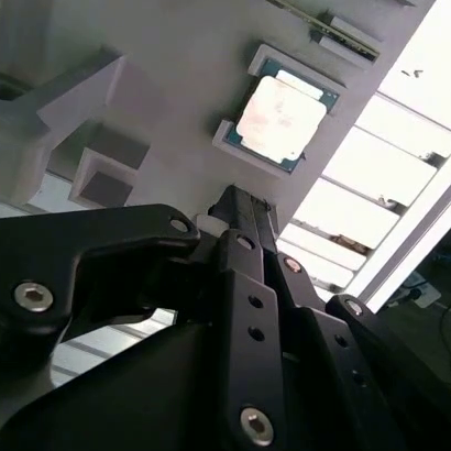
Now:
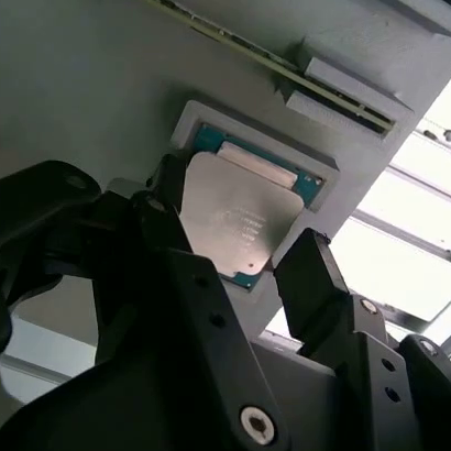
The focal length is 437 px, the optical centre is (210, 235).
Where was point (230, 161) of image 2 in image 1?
[283, 81]
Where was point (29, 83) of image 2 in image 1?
[162, 35]
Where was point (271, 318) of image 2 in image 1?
[301, 201]
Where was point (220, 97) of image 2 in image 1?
[277, 44]
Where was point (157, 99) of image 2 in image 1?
[239, 45]
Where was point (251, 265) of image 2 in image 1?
[292, 153]
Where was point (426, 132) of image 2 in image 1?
[402, 71]
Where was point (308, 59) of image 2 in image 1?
[331, 18]
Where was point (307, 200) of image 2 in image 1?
[328, 108]
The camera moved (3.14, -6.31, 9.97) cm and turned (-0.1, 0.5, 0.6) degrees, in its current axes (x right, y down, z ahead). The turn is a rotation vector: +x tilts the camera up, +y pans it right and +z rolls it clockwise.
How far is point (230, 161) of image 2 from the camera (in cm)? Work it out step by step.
Match in image 1: (283, 81)
Lens distortion: small
With the camera's turn undone = (283, 81) rotated by (0.1, -0.5, -0.6) degrees = (278, 80)
Parallax in y = 80 − 161 = -81 px
Pixels from centre = 80 − 235 = -155 px
Depth = (focal length × move down − pixels from centre × move ahead) ÷ parallax = (437 × (-6.31) − (-155) × 9.97) ÷ (-81) = (-2757.47 − (-1545.35)) ÷ (-81) = -1212.12 ÷ (-81) = 15.0 cm
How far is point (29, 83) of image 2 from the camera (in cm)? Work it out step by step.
Match in image 1: (162, 35)
Lens distortion: small
With the camera's turn undone = (162, 35) rotated by (0.1, -0.5, -0.6) degrees = (156, 34)
Parallax in x = 156 − 29 = 127 px
Pixels from centre = 156 − 210 = -54 px
Depth = (focal length × move right − pixels from centre × move ahead) ÷ parallax = (437 × 3.14 − (-54) × 9.97) ÷ 127 = (1372.18 − (-538.38)) ÷ 127 = 1910.56 ÷ 127 = 15.0 cm
